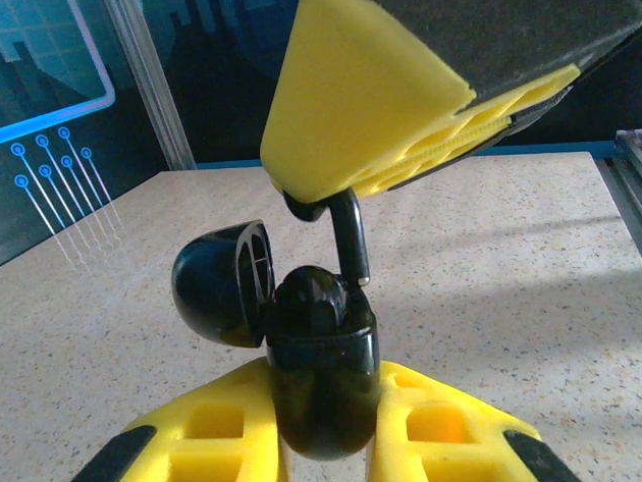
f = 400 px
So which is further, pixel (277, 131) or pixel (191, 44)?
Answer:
pixel (191, 44)
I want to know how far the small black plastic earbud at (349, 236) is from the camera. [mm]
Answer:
83 millimeters
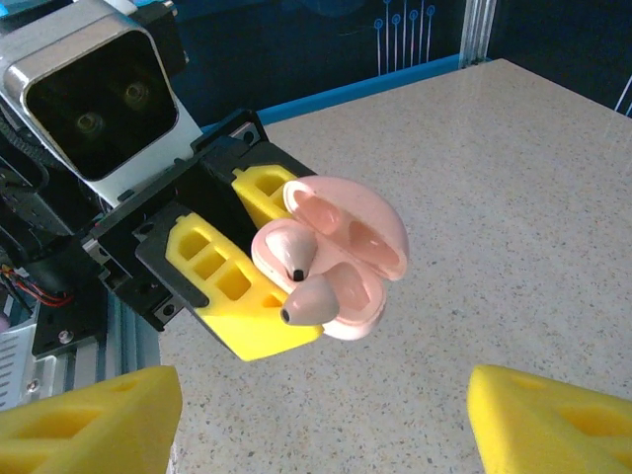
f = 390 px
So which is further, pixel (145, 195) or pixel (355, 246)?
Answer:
pixel (145, 195)
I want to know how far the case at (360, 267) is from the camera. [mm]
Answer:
123 millimeters
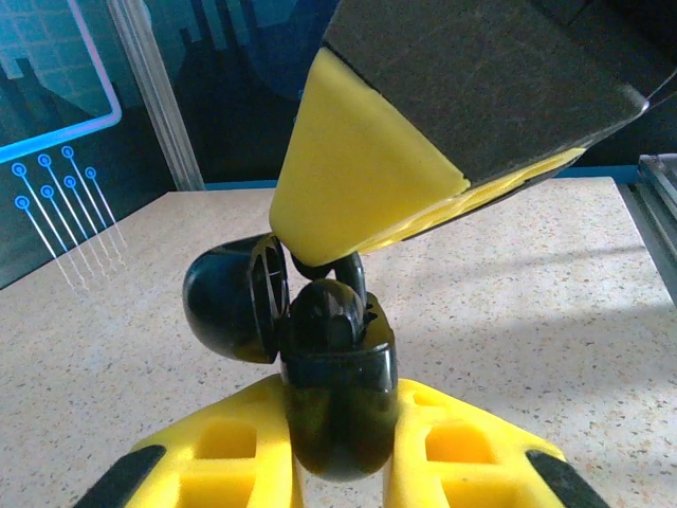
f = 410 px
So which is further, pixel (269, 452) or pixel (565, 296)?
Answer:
pixel (565, 296)
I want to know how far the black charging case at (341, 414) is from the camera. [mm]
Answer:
64 millimeters
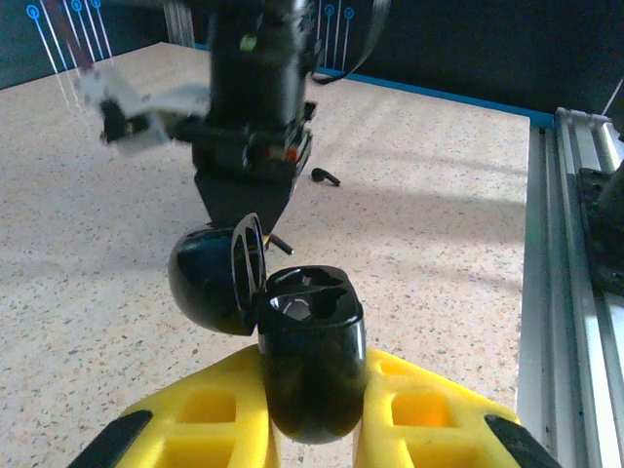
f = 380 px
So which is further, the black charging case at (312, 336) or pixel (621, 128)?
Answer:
pixel (621, 128)
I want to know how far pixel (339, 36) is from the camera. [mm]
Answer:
675 millimeters
